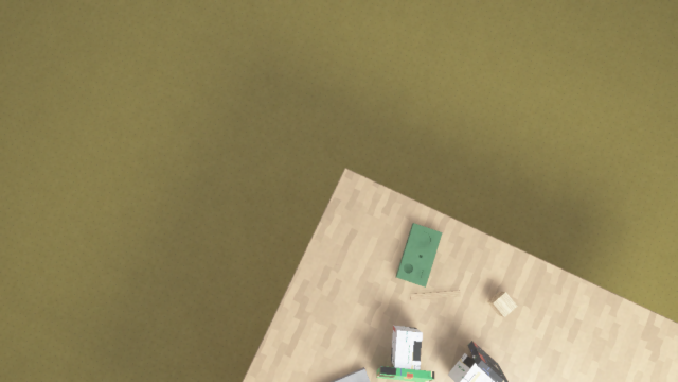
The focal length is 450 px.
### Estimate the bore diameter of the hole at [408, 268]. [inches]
0.8

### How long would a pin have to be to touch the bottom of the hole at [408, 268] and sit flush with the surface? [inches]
0.3

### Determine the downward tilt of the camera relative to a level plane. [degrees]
81

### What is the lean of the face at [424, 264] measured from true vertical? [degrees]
89

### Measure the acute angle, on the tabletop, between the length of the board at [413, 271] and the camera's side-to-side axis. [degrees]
71

